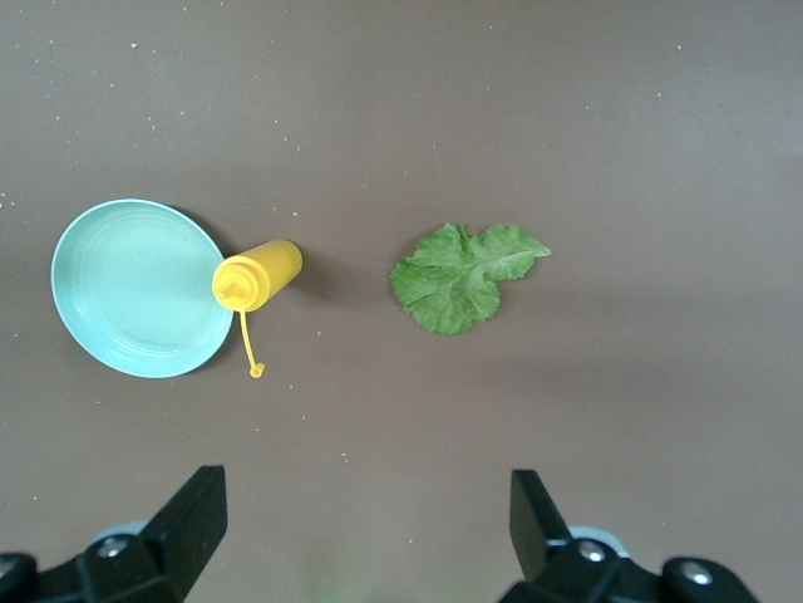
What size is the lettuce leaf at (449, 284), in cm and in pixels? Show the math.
Actual size ~ 14.4 cm
Edge pixels: (415, 319), (509, 225)
Apparent size = sqrt((509 - 415)**2 + (319 - 225)**2) = 133 px
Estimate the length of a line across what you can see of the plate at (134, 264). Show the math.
Actual size ~ 19.7 cm
Edge pixels: (124, 200), (155, 377)
Apparent size = sqrt((155 - 124)**2 + (377 - 200)**2) = 180 px
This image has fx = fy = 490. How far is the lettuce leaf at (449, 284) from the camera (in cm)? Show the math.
Depth = focal length * actual size / apparent size = 490 * 14.4 / 133 = 53.1 cm
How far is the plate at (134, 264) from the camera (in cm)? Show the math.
Depth = focal length * actual size / apparent size = 490 * 19.7 / 180 = 53.6 cm
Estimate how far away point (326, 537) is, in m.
0.627
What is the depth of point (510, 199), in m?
0.516
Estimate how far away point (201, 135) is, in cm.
50.3
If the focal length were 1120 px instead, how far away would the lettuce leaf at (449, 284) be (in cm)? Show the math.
Depth = focal length * actual size / apparent size = 1120 * 14.4 / 133 = 121.3 cm
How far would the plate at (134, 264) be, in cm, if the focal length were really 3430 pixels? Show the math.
Depth = focal length * actual size / apparent size = 3430 * 19.7 / 180 = 375.4 cm
